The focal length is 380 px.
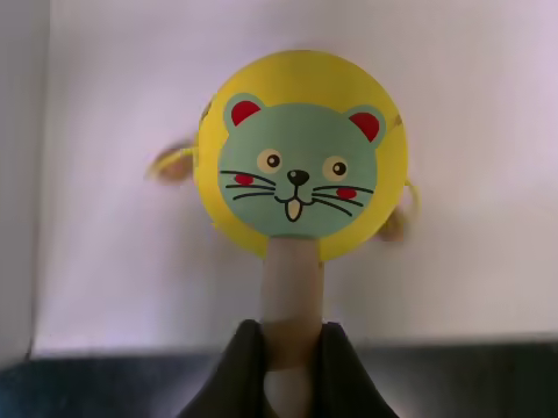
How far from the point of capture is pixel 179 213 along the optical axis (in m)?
0.136

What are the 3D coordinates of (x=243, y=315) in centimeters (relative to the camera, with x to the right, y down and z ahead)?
(-1.2, 3.6, 13.1)

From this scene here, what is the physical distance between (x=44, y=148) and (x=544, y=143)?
18.3 centimetres

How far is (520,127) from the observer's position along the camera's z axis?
0.138m

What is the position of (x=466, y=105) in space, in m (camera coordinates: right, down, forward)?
(0.070, -0.039, 0.139)

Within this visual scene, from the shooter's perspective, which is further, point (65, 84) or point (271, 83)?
point (65, 84)

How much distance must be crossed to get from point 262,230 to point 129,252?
2.55 inches

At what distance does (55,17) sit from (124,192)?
74 millimetres

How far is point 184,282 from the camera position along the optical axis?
0.132m

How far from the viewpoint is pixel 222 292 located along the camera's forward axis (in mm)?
132

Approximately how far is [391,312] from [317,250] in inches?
2.12

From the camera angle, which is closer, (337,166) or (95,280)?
(337,166)

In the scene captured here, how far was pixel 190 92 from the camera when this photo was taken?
0.142m

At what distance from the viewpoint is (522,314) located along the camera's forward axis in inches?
5.09

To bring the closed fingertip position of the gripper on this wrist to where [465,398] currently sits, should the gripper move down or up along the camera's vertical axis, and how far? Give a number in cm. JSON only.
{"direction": "down", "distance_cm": 3.3}

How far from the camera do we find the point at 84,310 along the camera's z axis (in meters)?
0.131

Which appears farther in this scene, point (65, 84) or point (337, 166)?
point (65, 84)

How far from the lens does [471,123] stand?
13.8cm

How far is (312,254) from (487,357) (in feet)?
0.273

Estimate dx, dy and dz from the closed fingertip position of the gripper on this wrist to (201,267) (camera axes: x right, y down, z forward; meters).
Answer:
(-0.030, -0.011, 0.034)

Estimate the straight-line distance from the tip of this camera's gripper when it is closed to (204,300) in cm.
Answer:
4.3

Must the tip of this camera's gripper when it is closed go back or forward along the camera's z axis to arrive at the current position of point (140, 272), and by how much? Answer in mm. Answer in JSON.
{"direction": "forward", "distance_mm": 34}

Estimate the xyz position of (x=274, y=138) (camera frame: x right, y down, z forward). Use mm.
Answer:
(-1, -16, 89)

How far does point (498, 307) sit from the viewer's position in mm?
130

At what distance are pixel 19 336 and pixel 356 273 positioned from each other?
0.369 ft
